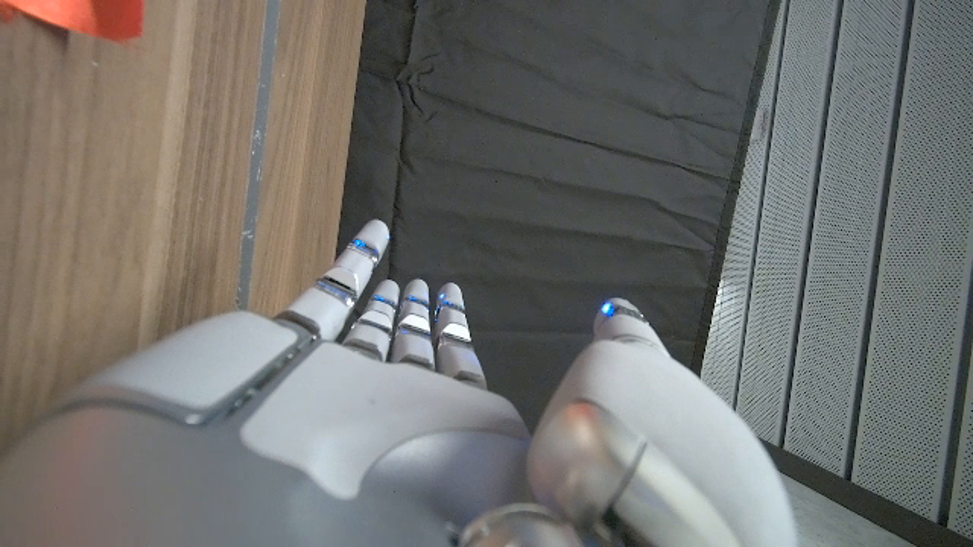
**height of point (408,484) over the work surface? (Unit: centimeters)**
~12.0 cm

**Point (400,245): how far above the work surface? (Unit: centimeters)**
~8.4 cm

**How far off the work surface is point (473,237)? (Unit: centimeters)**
~21.5 cm

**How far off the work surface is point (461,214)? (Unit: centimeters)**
~18.7 cm

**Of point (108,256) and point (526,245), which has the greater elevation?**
point (526,245)

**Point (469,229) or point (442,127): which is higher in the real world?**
point (469,229)

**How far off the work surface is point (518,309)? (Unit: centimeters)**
~33.0 cm

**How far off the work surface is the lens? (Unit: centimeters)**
~11.7 cm

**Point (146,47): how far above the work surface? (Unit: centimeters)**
~0.0 cm

